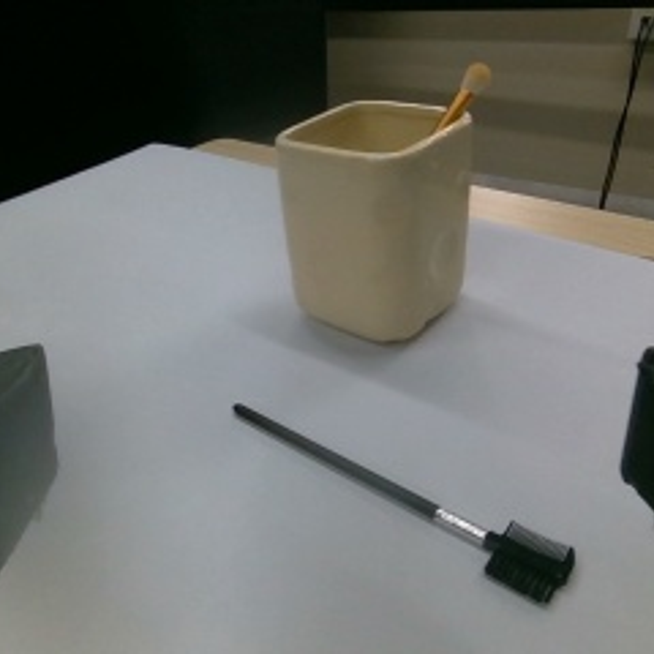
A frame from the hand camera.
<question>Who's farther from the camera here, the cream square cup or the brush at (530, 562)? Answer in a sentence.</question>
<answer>Between the brush at (530, 562) and the cream square cup, the one that lies farther from the camera is the cream square cup.</answer>
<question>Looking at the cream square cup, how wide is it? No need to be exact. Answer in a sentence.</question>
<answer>To grasp the cream square cup, the gripper must open about 10 cm.</answer>
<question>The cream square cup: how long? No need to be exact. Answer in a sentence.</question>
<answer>Measured end to end, the cream square cup is approximately 14 cm.</answer>
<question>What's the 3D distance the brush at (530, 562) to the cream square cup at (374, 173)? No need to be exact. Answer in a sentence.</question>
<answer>The distance separating the brush at (530, 562) and the cream square cup at (374, 173) is roughly 17 cm.</answer>
